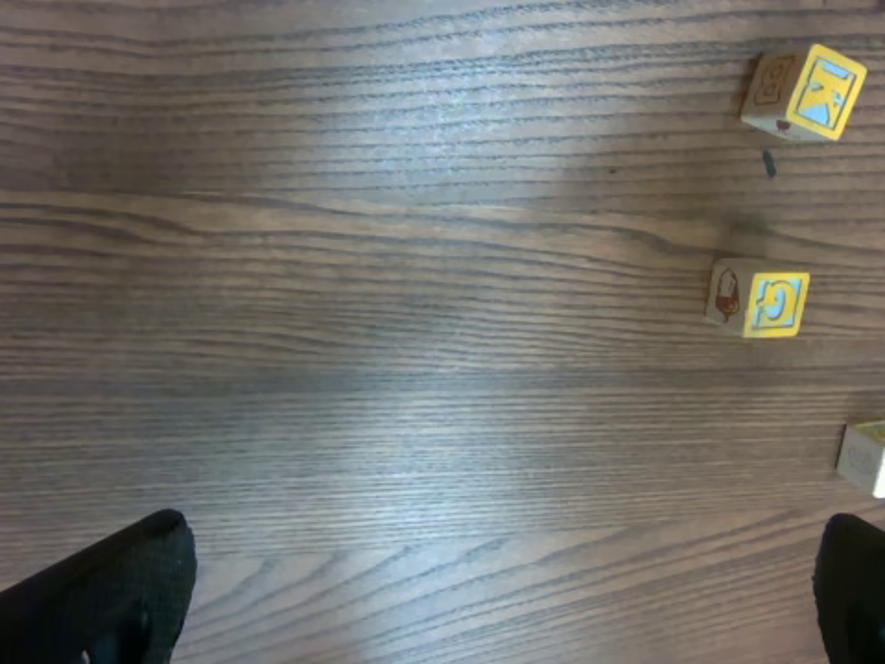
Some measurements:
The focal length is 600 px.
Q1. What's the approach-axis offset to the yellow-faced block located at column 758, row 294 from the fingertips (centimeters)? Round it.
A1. 17 centimeters

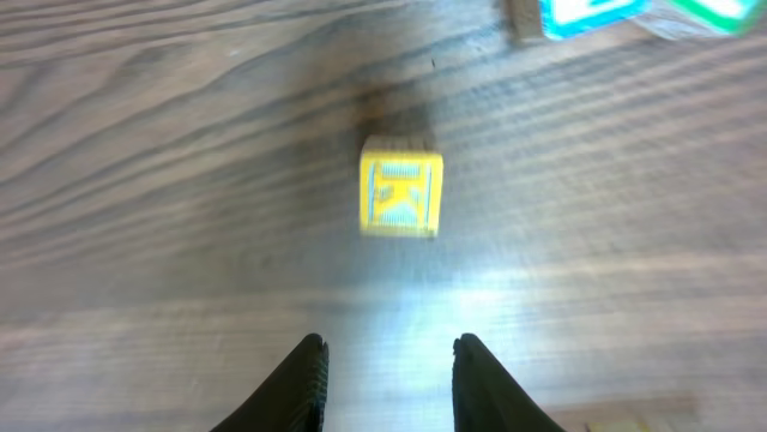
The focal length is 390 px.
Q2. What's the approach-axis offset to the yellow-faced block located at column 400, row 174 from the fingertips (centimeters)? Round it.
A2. 6 centimeters

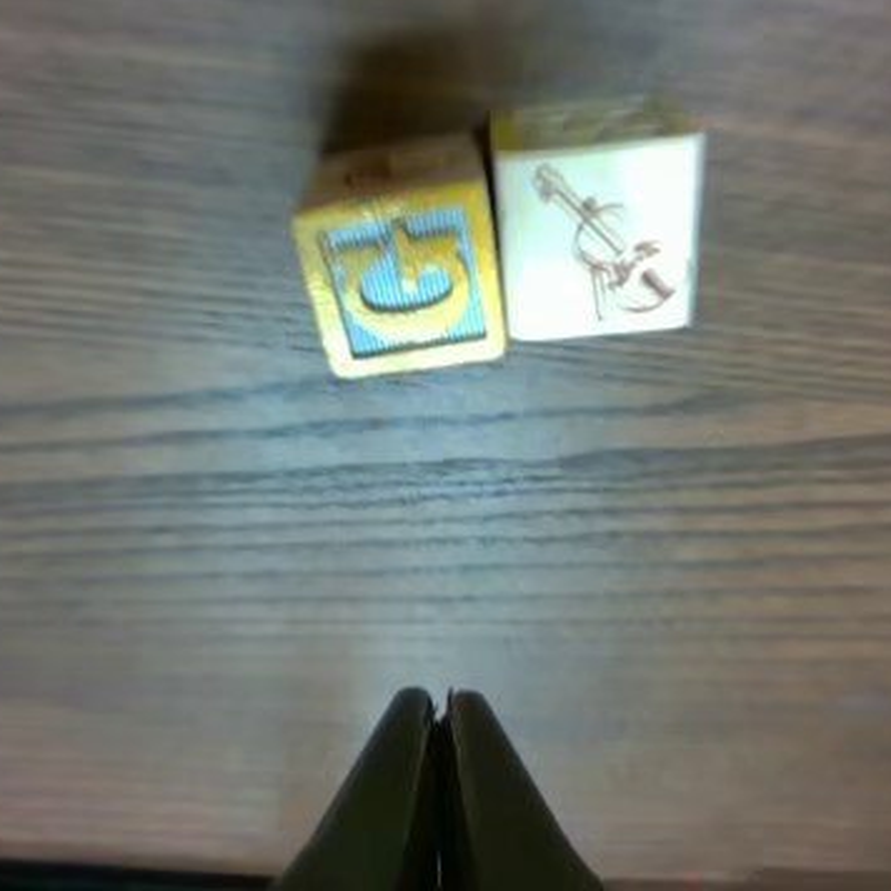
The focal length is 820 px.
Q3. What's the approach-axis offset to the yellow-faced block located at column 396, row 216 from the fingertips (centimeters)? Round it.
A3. 5 centimeters

